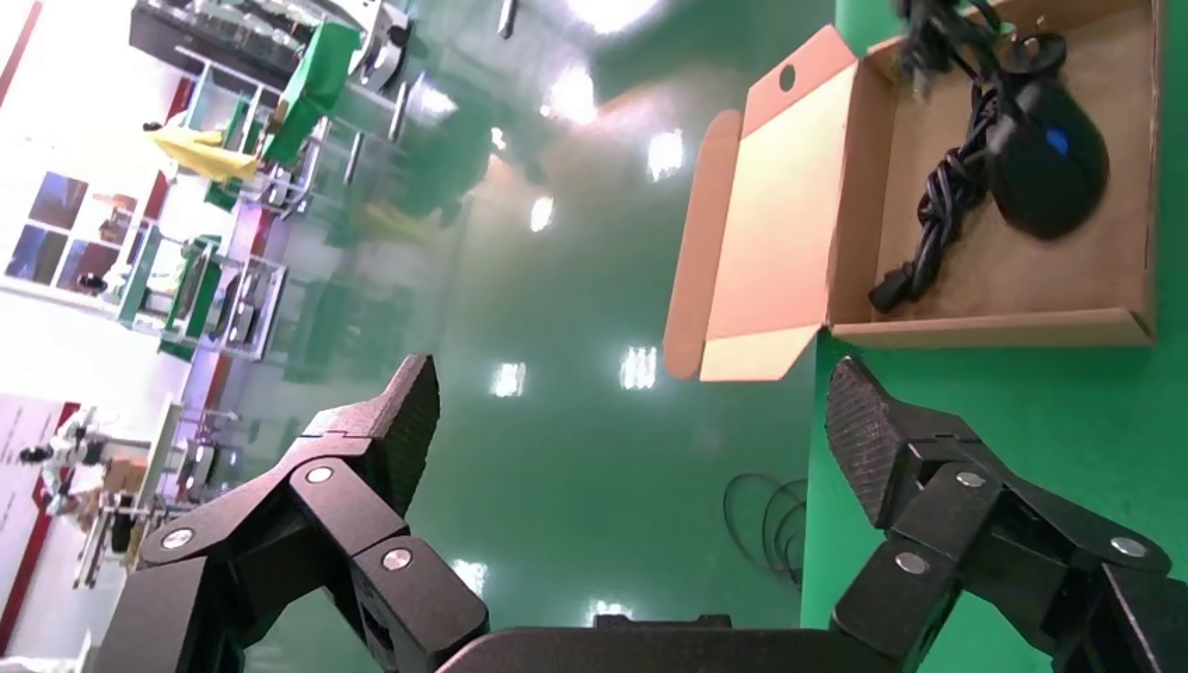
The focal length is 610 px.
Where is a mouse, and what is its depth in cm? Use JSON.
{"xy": [1045, 147], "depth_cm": 36.7}
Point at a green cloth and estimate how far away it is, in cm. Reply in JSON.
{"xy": [1075, 410], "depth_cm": 36.5}
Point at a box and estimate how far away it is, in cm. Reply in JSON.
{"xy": [818, 160], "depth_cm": 51.6}
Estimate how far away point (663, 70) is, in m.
2.112
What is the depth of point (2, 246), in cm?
504.8
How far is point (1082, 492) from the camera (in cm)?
35.4
